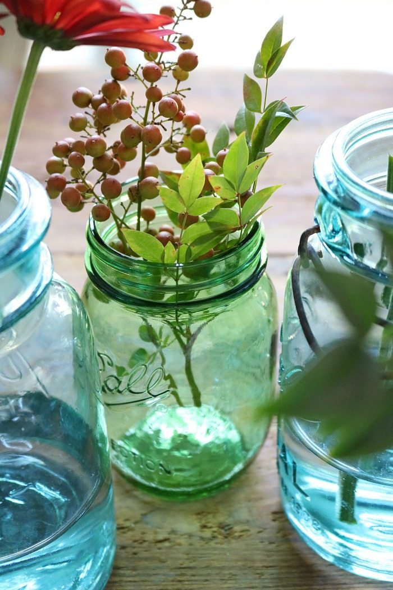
The physical width of the green mason jar at pixel 181,360 comes out to 7.8 cm.
From the image, the width of the green flower stem at pixel 347,498 is estimated at 0.8 cm.
distance from the green mason jar at pixel 181,360 to the green flower stem at pixel 347,498 is roughly 9.4 cm
The estimate for the length of the green mason jar at pixel 181,360 is 13.0 cm.
